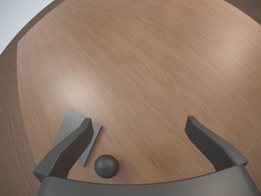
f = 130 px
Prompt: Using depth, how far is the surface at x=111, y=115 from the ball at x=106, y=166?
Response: 3.9 inches.

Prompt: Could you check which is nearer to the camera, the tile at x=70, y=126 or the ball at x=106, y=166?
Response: The ball.

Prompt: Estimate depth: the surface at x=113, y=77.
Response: 11.0 inches.

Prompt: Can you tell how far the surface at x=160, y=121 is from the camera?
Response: 8.9 inches.

